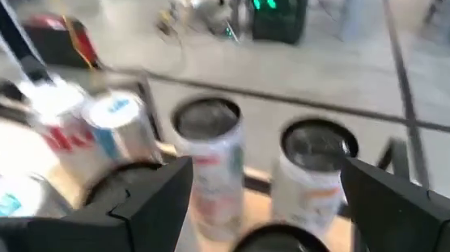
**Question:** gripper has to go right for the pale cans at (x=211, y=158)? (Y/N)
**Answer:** N

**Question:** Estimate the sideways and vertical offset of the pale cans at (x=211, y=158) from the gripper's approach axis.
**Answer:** left: 1.4in; down: 1.5in

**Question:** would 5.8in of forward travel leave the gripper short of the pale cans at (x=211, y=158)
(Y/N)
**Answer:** N

